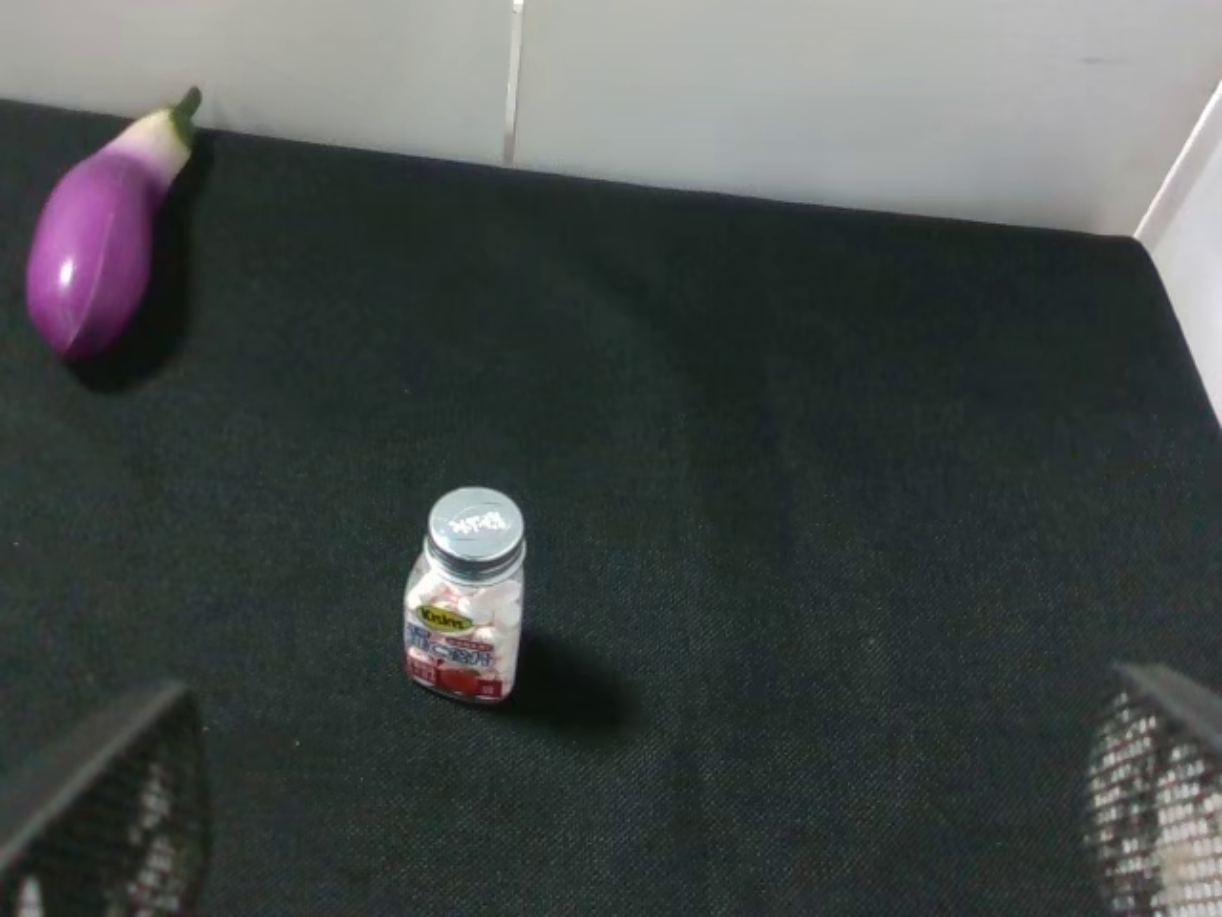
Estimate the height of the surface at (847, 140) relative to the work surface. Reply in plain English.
The surface at (847, 140) is 3.7 cm above the work surface.
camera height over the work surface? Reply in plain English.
The lens's height over the work surface is 37.0 cm.
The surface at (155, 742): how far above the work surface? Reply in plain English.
The surface at (155, 742) is 28.0 cm above the work surface.
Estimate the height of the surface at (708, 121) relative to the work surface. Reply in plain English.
The surface at (708, 121) is 3.9 cm above the work surface.
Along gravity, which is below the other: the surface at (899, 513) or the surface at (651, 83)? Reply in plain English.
The one that's lower is the surface at (899, 513).
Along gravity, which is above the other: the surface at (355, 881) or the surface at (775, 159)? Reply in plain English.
Of the surface at (355, 881) and the surface at (775, 159), the surface at (775, 159) is higher.
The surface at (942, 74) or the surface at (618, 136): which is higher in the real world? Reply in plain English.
The one that's higher is the surface at (942, 74).
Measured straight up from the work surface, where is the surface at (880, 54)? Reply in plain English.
Relative to the work surface, the height of the surface at (880, 54) is 8.9 cm.
